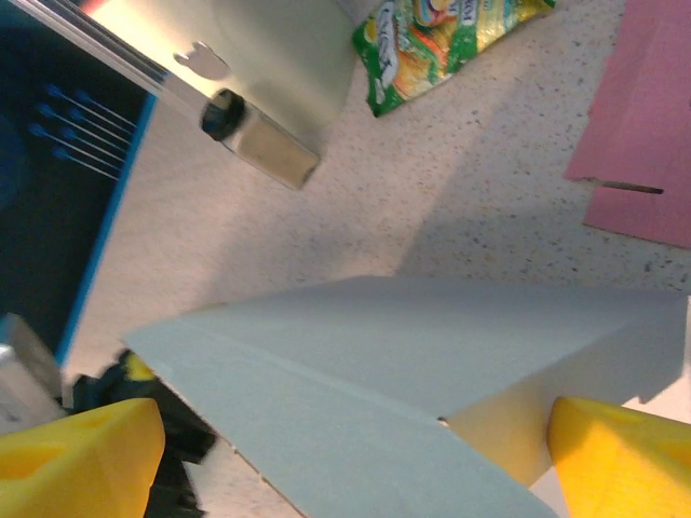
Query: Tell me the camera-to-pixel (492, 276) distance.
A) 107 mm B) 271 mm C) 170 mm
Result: B
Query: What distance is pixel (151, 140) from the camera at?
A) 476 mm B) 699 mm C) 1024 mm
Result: B
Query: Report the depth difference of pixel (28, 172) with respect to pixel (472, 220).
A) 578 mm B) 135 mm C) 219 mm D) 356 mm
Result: D
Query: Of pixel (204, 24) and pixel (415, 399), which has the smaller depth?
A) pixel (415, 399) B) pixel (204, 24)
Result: A
